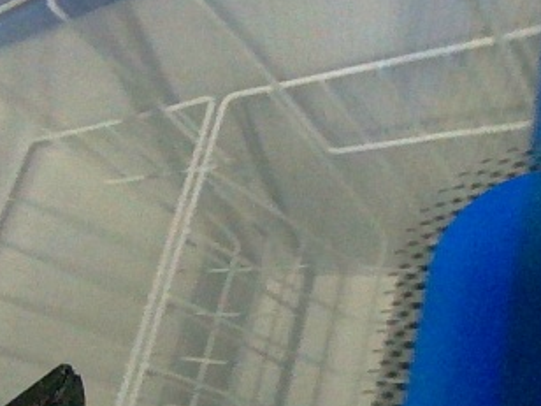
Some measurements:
A string stretched from the surface at [227, 120] to the surface at [230, 76] would measure 0.046 metres.
The depth at the surface at [48, 120] is 0.573 metres.
Looking through the camera, the surface at [21, 239] is about 0.577 metres away.
The depth of the surface at [230, 76] is 0.437 metres.
The distance from the camera to the surface at [227, 120] comes out to 0.477 metres.
